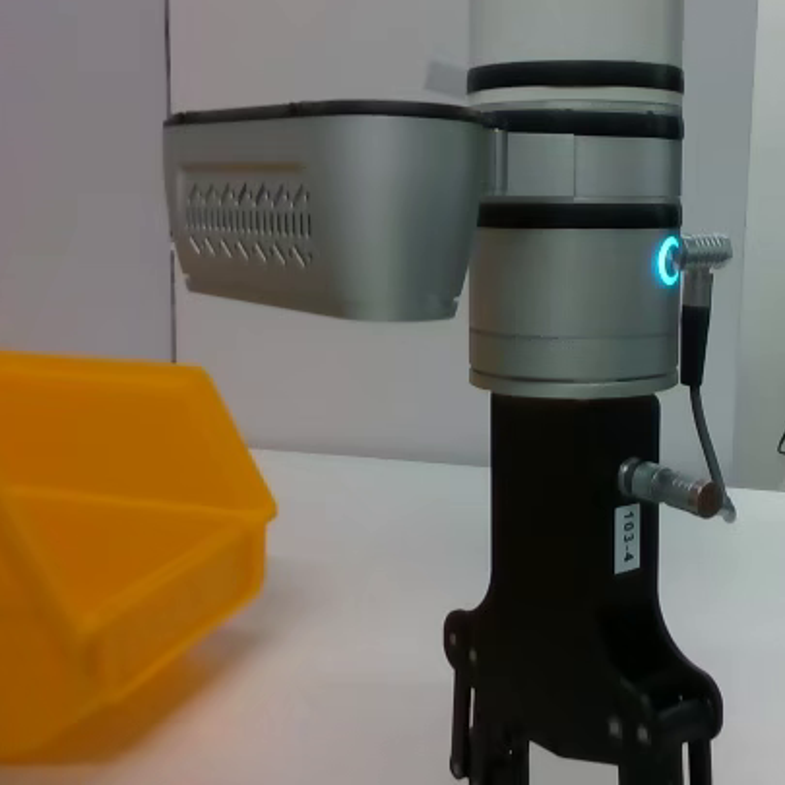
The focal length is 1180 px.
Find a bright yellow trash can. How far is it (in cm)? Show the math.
Position in the image: (88, 533)
Edge pixels: (115, 361), (115, 745)
Apparent size = 745 - 361 = 384 px
Actual size ≈ 16.5 cm
Depth = focal length · actual size / apparent size = 1180 · 16.5 / 384 = 50.7 cm
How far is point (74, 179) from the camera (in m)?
0.827
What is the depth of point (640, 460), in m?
0.290
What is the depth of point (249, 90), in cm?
81.5
